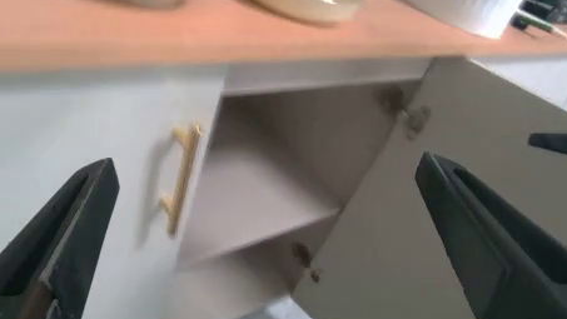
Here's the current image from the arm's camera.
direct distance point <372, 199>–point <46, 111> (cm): 59.2
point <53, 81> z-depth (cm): 25.8
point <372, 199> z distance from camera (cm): 75.4
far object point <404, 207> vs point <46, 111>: point <404, 207>
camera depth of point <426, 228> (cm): 70.1
